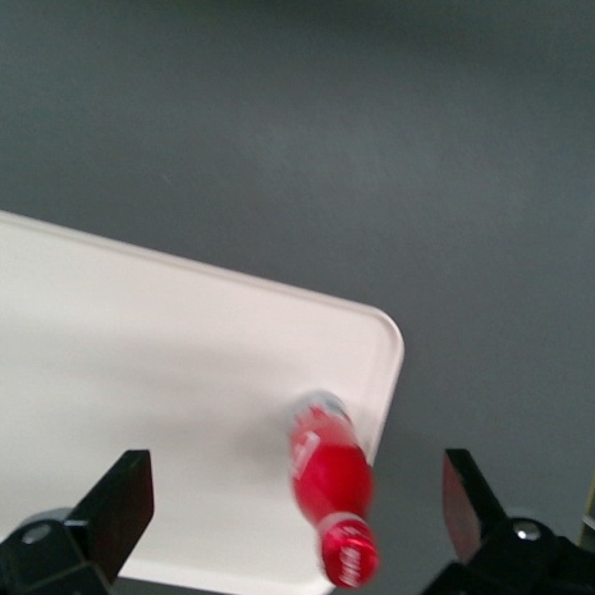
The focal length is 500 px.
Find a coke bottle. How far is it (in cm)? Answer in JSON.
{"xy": [330, 513], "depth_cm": 25.3}
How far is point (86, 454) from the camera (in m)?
0.38
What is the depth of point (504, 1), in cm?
38.6
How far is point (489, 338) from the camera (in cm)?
41.7
